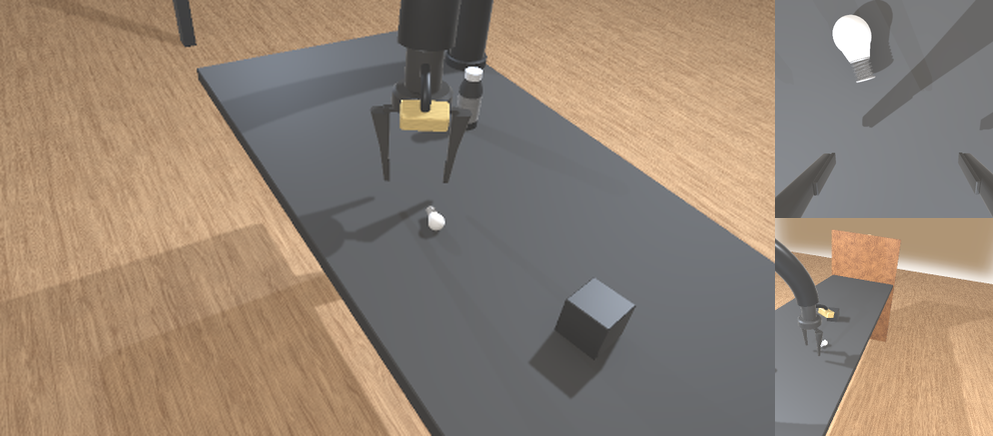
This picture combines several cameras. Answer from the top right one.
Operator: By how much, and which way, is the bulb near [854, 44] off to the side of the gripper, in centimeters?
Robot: 2.5 left
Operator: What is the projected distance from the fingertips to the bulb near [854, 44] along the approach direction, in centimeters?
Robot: 0.7
